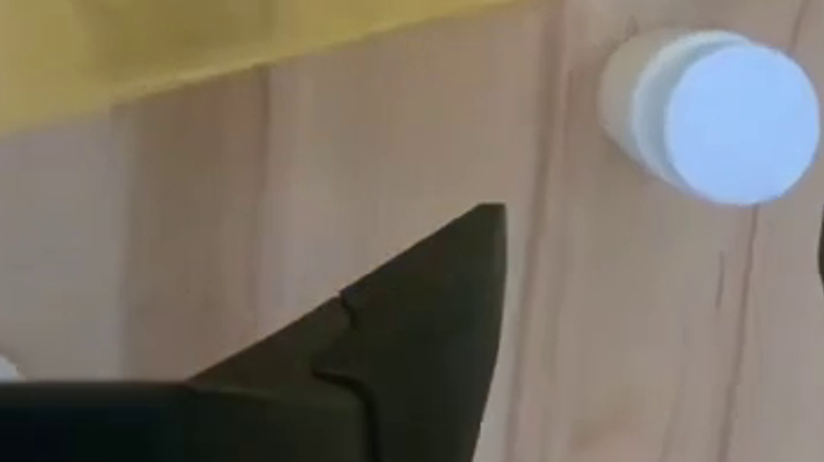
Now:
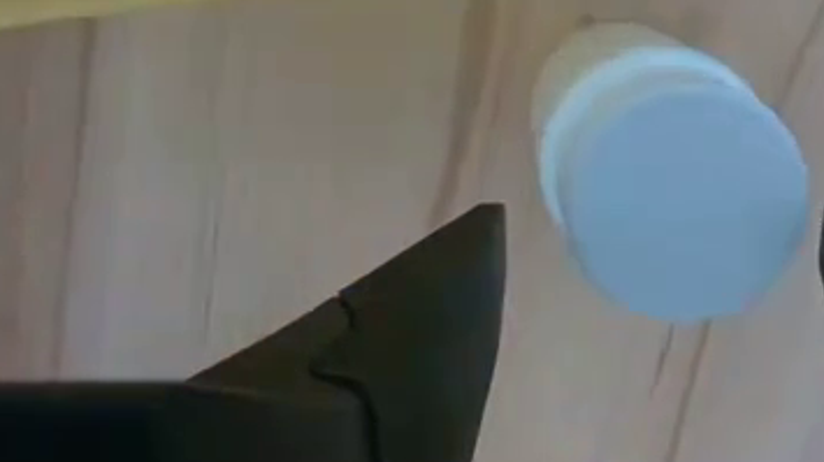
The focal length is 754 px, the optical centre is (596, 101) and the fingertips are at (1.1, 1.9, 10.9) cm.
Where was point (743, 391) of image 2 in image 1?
[787, 303]
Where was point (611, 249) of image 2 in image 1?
[700, 161]
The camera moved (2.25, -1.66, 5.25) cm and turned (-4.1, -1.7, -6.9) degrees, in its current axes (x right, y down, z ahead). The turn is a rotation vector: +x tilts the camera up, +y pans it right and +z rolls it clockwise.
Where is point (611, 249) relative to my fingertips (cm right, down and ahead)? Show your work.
Same point in image 1: (700, 161)
Lens distortion: small
Without the rotation = (700, 161) rotated by (4.1, 1.7, 6.9) degrees = (718, 121)
Shift in y = 121 - 249 = -128 px
Pixels from centre = 121 - 101 = 20 px
Depth = (focal length * move down - pixels from centre * move ahead) / shift = (754 * (-1.66) - 20 * 5.25) / (-128) = (-1251.64 - 105) / (-128) = -1356.64 / (-128) = 10.6 cm
Right of the camera = (x - centre x) * depth / focal length = (611 - 596) * 10.6 / 754 = 0.2 cm
Down from the camera = (y - centre y) * depth / focal length = (249 - 101) * 10.6 / 754 = 2.1 cm
From the fingertips = (right, down, depth) - fingertips = (0.2, 2.1, 10.6) - (1.1, 1.9, 10.9) = (-0.9, 0.2, -0.3) cm
If I closed now, would that point be between the fingertips? yes
